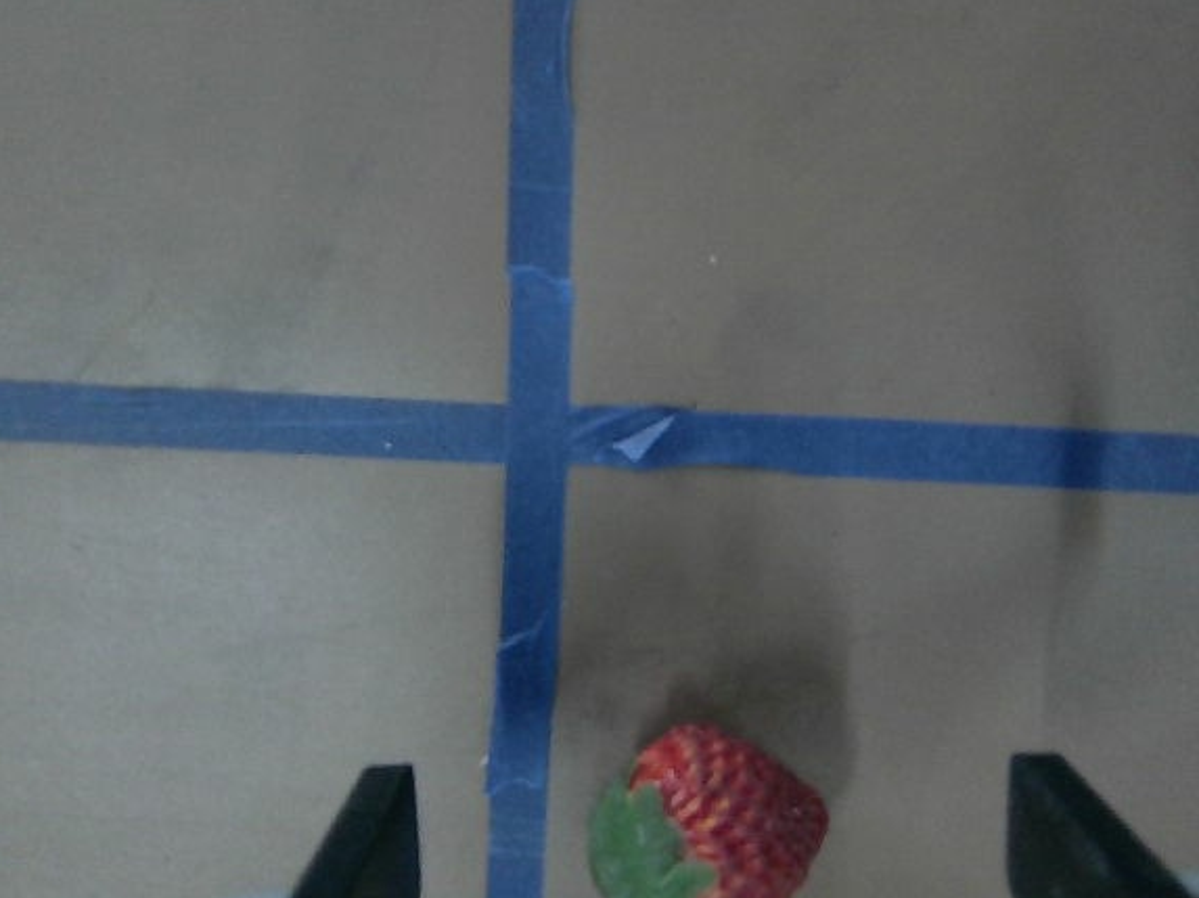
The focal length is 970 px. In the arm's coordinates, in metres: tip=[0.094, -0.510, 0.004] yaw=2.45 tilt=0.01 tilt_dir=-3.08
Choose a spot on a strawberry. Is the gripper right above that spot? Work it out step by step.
Strawberry: at (710, 823)
Spot straight below the gripper: (706, 782)
Error right in the picture ≈ -0.001 m
Error up in the picture ≈ 0.001 m
Picture right, in the arm's axes = (cos(yaw), sin(yaw)) = (cos(2.45), sin(2.45)) = (-0.770, 0.638)
Picture up, in the arm's axes = (-sin(yaw), cos(yaw)) = (-0.638, -0.770)
Move = error right * picture right + error up * picture up = -0.001 * (-0.770, 0.638) + 0.001 * (-0.638, -0.770) = (0.000, -0.001) m
Target = tip + move = (0.094, -0.510) + (0.000, -0.001) = (0.094, -0.511) m
Length of the move = sqrt(0.000^2 + (-0.001)^2) = 0.001 m
Lined up (within 0.02 m)? 0.001 < 0.02, so yes
